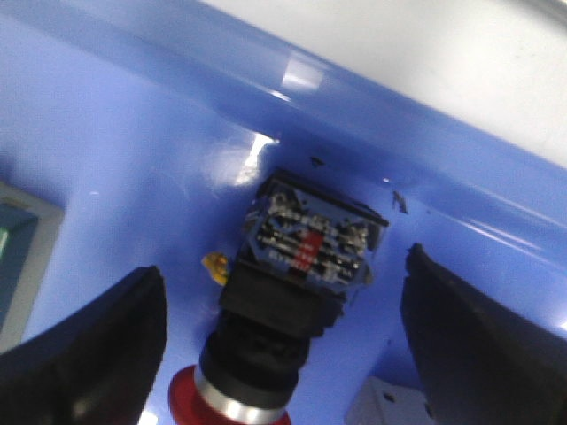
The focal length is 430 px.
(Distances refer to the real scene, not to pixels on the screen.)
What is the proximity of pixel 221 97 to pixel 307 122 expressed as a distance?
28mm

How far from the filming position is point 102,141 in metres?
0.142

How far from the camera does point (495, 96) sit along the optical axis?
0.139 m

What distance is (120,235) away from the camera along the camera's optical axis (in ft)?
0.485

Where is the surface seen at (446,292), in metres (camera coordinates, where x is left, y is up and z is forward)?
(-0.036, -0.022, 0.096)

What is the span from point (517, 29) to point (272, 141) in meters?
0.083

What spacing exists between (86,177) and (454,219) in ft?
0.401

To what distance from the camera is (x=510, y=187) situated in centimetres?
12.1

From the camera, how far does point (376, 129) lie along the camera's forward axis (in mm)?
119

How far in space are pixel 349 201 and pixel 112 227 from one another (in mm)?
80

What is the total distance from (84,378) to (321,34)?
110 mm

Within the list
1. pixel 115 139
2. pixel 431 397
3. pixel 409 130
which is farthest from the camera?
pixel 115 139

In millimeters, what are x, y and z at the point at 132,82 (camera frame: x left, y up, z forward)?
(49, 35, 140)

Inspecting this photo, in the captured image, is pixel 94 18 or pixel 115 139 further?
pixel 115 139

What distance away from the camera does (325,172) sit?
0.141m

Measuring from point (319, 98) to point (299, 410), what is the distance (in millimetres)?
108

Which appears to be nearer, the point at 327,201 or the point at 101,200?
the point at 327,201

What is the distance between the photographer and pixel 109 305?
91 millimetres

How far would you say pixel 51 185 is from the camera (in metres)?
0.144

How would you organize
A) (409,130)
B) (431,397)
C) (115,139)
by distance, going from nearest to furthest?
1. (431,397)
2. (409,130)
3. (115,139)

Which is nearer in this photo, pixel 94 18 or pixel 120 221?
pixel 94 18

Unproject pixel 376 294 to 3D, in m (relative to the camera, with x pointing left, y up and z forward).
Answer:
(-0.031, -0.034, 0.148)

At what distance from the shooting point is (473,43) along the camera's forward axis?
13.6 cm
